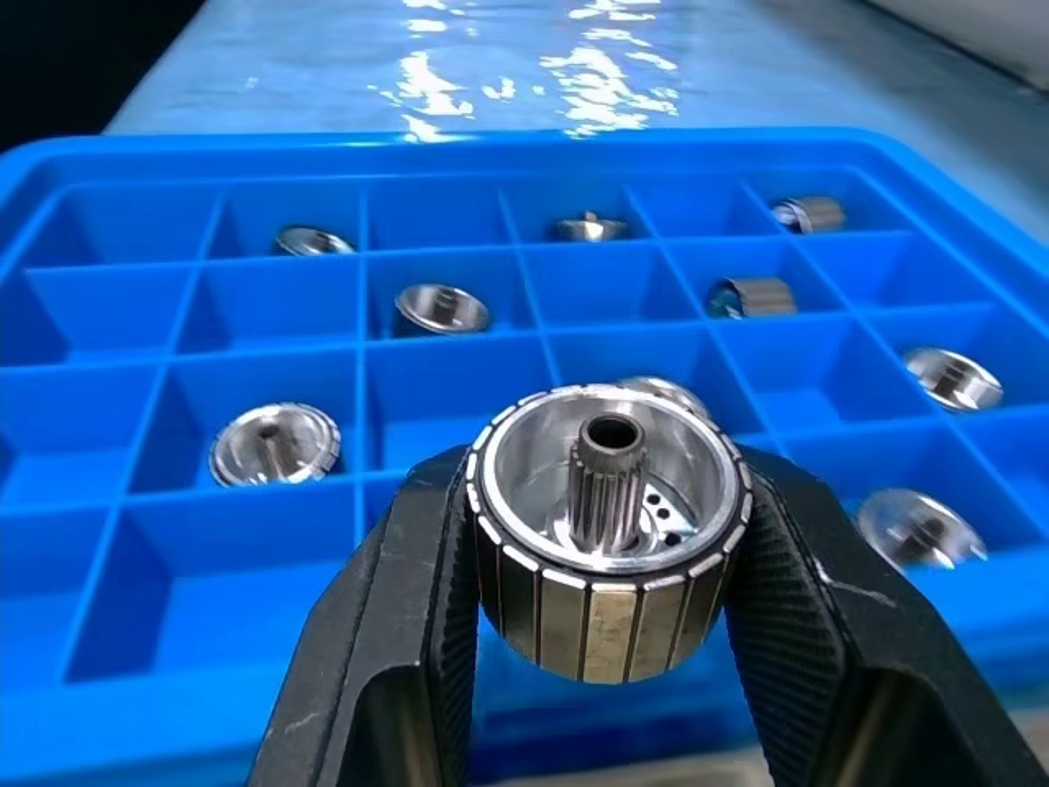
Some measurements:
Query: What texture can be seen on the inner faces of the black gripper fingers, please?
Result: Fine ridges
Query: Tell me the width of the metal roller located at (607,532) in the real world. A rough figure will do.
Result: ~3 centimetres.
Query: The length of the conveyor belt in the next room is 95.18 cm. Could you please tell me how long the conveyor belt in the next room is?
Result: The conveyor belt in the next room is 95.18 cm long.
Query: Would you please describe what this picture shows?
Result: A black gripper holds a cup-shaped metal part with a central post above a blue compartment tray containing other metal parts, with a shiny light-blue surface behind it.
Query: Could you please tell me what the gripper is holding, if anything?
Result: A round, hollow metal part
